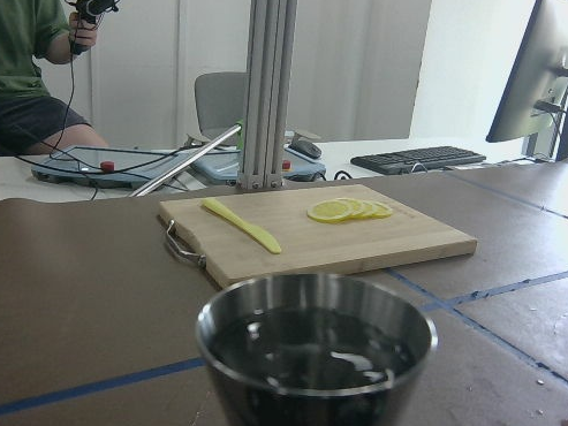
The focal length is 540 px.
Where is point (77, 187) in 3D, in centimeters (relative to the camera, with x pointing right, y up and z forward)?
(-42.6, 5.4, 109.1)

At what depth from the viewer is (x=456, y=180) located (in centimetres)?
99.4

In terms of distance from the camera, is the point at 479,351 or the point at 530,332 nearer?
the point at 479,351

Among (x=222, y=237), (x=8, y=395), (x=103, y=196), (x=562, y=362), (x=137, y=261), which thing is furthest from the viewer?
(x=103, y=196)

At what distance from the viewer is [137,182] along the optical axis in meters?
1.084

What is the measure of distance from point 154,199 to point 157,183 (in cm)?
31.6

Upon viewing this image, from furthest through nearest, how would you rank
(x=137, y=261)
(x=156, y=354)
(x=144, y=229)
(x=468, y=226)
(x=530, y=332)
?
(x=468, y=226), (x=144, y=229), (x=137, y=261), (x=530, y=332), (x=156, y=354)

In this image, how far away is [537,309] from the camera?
21.06 inches

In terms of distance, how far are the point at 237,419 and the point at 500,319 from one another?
386mm

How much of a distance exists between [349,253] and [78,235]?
0.307m

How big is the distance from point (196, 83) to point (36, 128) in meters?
0.992

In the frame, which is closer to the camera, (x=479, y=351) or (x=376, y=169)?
(x=479, y=351)

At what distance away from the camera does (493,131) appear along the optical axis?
120.0 cm

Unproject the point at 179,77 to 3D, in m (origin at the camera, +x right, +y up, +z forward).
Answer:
(-0.532, 0.688, 2.699)

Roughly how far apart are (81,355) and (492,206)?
0.670m

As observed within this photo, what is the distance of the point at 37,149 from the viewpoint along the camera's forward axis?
145.8 centimetres

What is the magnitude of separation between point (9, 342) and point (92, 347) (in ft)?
0.207

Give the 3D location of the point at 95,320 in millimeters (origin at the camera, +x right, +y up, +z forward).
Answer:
(-158, -90, 444)

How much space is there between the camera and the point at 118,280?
513 mm

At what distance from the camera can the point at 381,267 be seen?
589 millimetres

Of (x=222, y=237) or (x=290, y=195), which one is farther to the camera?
(x=290, y=195)

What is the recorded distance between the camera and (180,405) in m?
0.356

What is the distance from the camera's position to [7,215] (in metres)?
0.643
